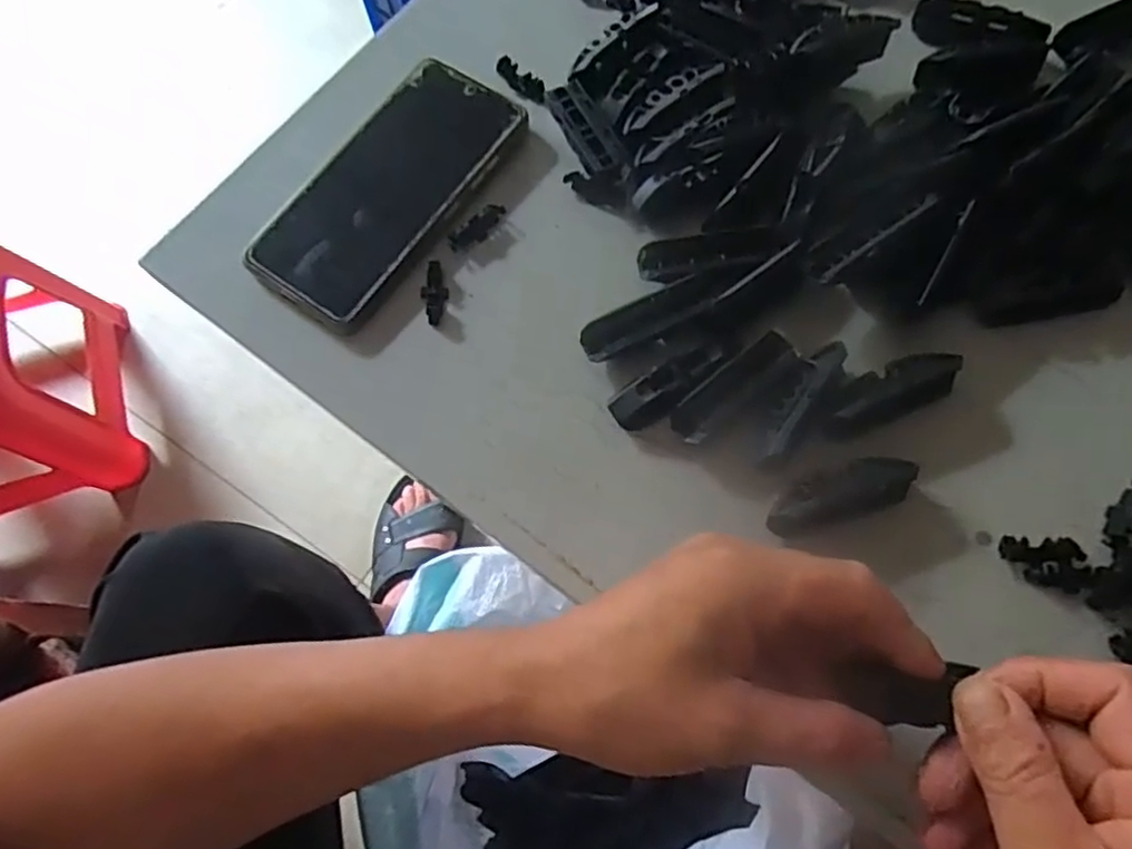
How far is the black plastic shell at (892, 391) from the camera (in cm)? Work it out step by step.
Edge pixels: (821, 426), (962, 361)
Real size across the line of sight ≈ 7.5 cm
Size in the image = √((962 - 821)² + (426 - 361)²) = 155 px
Focal length ≈ 720 px
Depth = focal length · real size / size in the image = 720 · 7.5 / 155 = 34.8 cm
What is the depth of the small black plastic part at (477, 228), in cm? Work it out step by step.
Edge pixels: (451, 249), (504, 207)
Real size across the line of sight ≈ 3.7 cm
Size in the image = √((504 - 451)² + (249 - 207)²) = 68 px
Depth = focal length · real size / size in the image = 720 · 3.7 / 68 = 39.2 cm
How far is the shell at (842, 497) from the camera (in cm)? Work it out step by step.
Edge pixels: (767, 515), (919, 470)
Real size across the line of sight ≈ 7.2 cm
Size in the image = √((919 - 767)² + (515 - 470)²) = 159 px
Depth = focal length · real size / size in the image = 720 · 7.2 / 159 = 32.6 cm
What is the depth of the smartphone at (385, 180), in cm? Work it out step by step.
Edge pixels: (479, 83), (289, 302)
Real size across the line of sight ≈ 16.0 cm
Size in the image = √((479 - 289)² + (302 - 83)²) = 290 px
Depth = focal length · real size / size in the image = 720 · 16.0 / 290 = 39.7 cm
